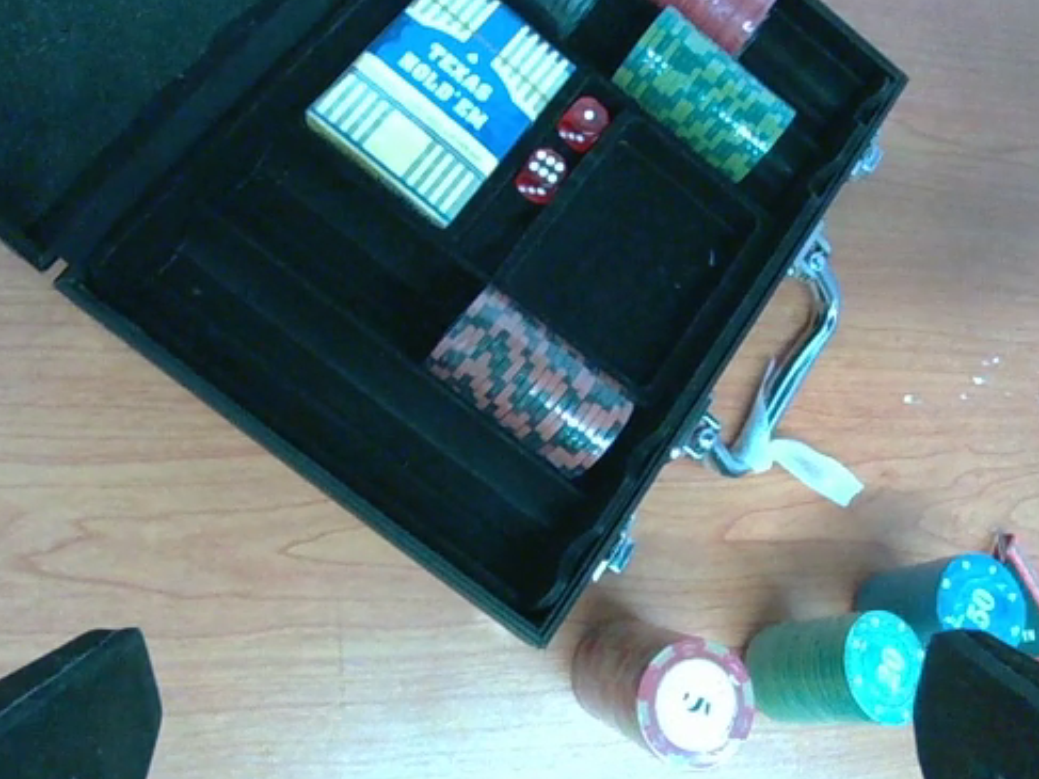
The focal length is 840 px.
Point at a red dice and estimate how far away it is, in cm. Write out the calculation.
Location: (540, 178)
Endpoints: (528, 199), (554, 153)
Size in pixels = √((554 - 528)² + (199 - 153)²) = 53 px
Physical size ≈ 2.1 cm
Depth = focal length · physical size / size in pixels = 840 · 2.1 / 53 = 33.3 cm
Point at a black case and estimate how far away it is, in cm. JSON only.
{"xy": [94, 50], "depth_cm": 24.7}
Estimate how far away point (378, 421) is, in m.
0.306
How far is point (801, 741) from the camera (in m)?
0.339
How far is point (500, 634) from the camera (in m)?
0.317
